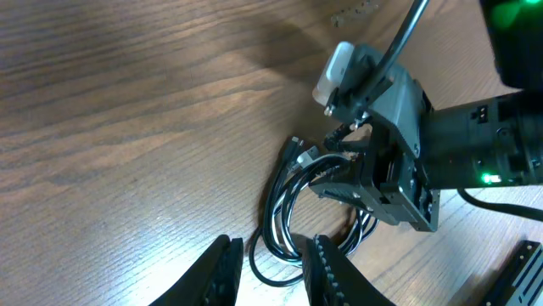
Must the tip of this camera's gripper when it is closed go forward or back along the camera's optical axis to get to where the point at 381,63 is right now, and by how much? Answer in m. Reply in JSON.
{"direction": "forward", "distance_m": 0.058}

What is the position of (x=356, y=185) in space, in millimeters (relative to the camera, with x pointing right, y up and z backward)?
(57, -22, -188)

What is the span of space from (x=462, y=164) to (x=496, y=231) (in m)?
0.365

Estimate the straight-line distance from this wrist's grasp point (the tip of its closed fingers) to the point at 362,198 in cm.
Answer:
12.6

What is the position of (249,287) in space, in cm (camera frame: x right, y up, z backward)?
(-2.2, -12.5, -25.5)

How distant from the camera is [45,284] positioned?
0.637 feet

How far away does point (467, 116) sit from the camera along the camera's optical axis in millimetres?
164

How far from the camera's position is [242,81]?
0.877 ft

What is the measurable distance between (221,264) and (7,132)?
212 mm

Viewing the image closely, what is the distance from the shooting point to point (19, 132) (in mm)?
194

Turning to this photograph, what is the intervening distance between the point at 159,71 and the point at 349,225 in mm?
247

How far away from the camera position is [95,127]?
0.214 m

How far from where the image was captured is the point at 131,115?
225 mm

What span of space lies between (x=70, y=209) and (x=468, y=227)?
0.477 metres

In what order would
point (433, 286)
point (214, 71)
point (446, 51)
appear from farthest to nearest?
point (446, 51) → point (433, 286) → point (214, 71)

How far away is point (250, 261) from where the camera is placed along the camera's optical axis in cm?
25.4

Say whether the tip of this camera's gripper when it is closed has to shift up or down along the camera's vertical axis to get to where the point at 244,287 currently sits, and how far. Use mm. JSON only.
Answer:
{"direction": "down", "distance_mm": 90}

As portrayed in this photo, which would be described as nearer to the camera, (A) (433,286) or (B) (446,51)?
(A) (433,286)

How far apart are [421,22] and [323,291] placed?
42.4 cm

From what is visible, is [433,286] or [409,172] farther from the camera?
[433,286]

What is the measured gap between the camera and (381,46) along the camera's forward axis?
1.142 ft

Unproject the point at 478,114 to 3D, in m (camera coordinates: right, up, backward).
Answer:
(0.121, 0.023, -0.161)

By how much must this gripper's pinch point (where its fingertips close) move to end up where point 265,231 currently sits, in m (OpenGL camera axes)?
(-0.007, -0.039, -0.161)

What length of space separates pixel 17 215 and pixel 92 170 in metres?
0.054

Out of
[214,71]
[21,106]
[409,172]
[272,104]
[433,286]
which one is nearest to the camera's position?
[409,172]

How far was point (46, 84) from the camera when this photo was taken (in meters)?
0.203

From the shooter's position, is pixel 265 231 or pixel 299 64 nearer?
pixel 265 231
